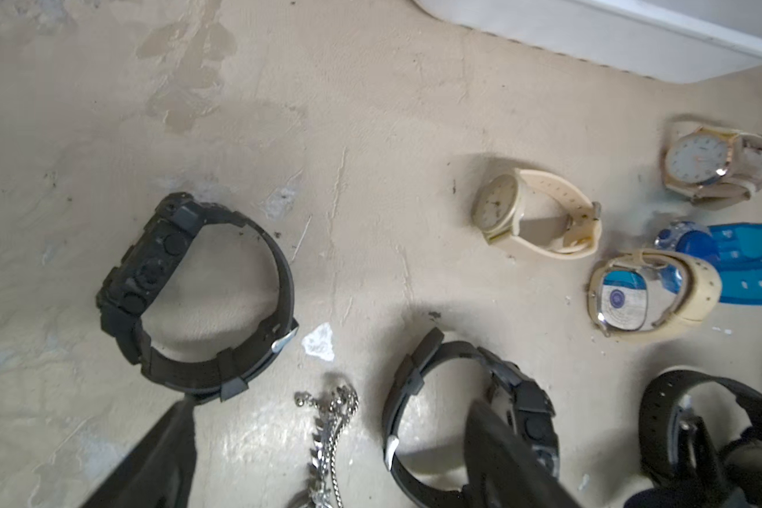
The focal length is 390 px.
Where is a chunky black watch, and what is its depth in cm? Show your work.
Position in the image: (220, 377)
Edge pixels: (130, 248), (277, 355)
Apparent span = sqrt((277 - 130)^2 + (355 - 248)^2) = 182 px
Actual span: about 7.4 cm
Distance = focal length * actual span / apparent span = 390 * 7.4 / 182 = 15.9 cm
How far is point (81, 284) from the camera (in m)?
0.18
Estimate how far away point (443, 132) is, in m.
0.22
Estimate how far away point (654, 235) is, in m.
0.24
